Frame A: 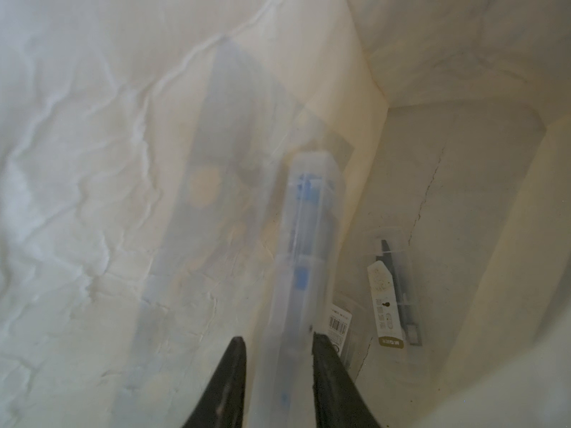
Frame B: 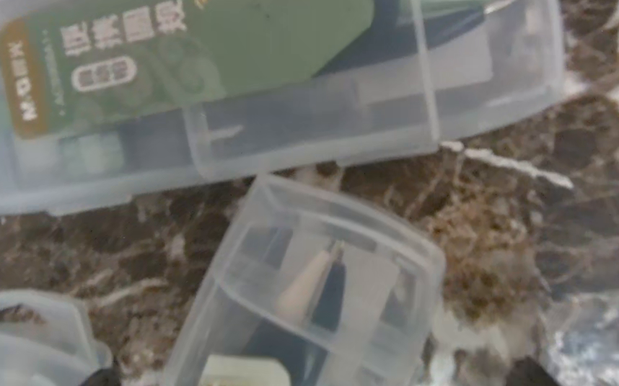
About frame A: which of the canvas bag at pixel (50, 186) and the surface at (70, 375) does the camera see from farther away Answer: The surface at (70, 375).
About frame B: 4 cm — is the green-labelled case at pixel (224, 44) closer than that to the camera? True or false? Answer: false
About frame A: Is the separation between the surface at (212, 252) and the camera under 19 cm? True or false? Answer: true
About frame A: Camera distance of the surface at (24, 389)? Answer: 7.3 cm, roughly.
